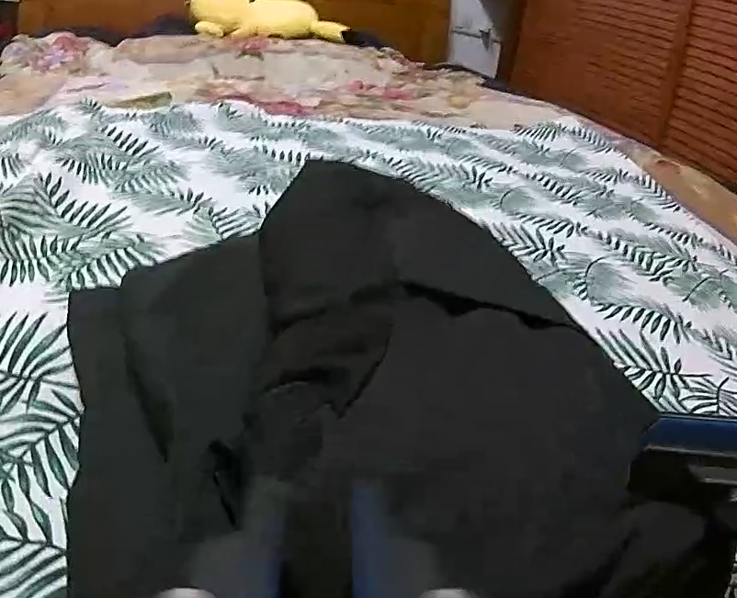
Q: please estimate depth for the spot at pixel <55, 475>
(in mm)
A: 209 mm
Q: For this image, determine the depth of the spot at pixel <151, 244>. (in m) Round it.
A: 0.42 m
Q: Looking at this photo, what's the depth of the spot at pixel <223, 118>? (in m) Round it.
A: 0.80 m
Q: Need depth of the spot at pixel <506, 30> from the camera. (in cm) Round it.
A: 165 cm
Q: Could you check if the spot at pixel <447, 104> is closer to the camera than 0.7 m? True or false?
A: false
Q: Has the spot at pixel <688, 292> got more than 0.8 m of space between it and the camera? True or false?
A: false
